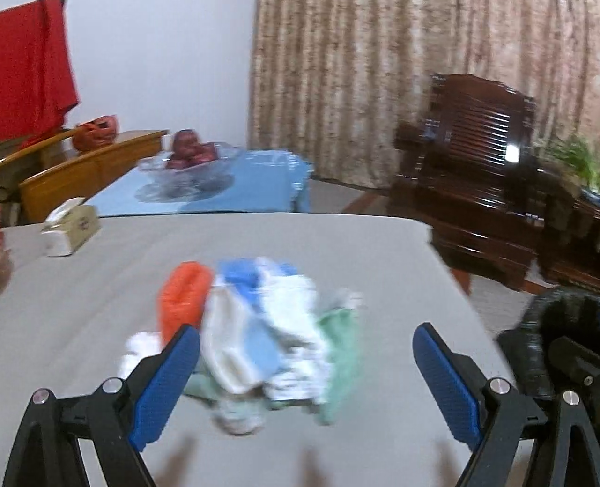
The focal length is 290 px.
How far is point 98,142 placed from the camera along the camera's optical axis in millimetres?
1047

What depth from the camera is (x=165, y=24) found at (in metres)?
1.33

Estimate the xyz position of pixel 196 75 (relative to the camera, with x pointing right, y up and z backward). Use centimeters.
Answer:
(-76.3, 123.9, -176.7)

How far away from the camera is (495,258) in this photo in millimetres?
1133

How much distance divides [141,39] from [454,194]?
6.521 ft

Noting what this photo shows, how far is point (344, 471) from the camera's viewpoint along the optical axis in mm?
169

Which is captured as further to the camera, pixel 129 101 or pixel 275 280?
pixel 129 101

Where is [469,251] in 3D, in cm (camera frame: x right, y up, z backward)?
(80.0, -3.2, -119.5)

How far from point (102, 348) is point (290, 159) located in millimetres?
911

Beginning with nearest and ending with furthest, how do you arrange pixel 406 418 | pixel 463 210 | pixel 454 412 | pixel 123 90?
pixel 454 412, pixel 406 418, pixel 463 210, pixel 123 90

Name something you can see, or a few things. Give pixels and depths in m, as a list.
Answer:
- tissue box (70, 228): 0.412 m

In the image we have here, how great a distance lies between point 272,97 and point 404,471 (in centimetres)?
260.4

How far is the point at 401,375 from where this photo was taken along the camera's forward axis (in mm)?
250

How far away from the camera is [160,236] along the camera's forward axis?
48.0 cm

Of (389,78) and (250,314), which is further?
(389,78)

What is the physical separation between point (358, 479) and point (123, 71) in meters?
1.95

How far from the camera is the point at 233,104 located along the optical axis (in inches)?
87.70

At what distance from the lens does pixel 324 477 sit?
6.48 inches
